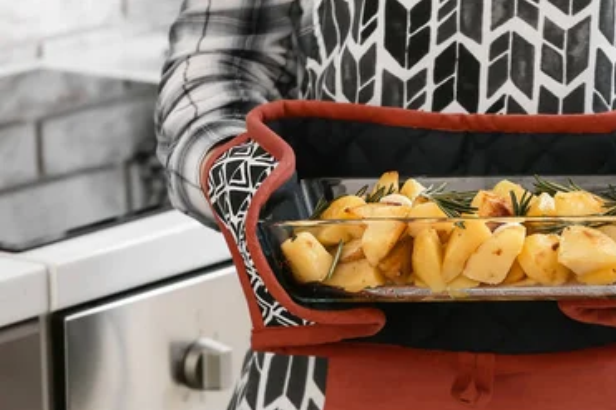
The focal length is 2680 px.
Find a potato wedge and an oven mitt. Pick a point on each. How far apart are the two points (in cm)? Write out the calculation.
Potato wedge: pixel (464, 246), depth ≈ 175.8 cm
Oven mitt: pixel (480, 150), depth ≈ 195.9 cm
Difference in the image plane ≈ 6.7 cm
Depth difference = 195.9 − 175.8 = 20.1 cm
Distance = √(difference in the image plane² + depth difference²) = √(6.7² + 20.1²) = 21.2 cm
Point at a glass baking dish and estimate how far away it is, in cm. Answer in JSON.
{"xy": [462, 253], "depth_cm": 175.9}
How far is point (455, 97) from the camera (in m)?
2.027
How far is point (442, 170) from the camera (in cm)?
196.5
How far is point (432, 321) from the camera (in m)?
1.925
